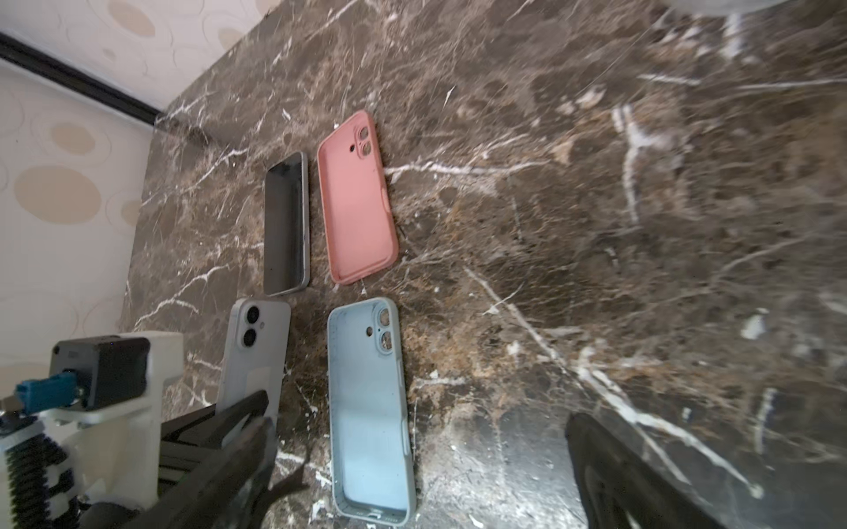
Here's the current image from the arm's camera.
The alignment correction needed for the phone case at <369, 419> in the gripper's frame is 4.1 cm left and 12.6 cm down.
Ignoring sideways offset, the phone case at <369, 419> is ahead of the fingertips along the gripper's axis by 9.8 cm.
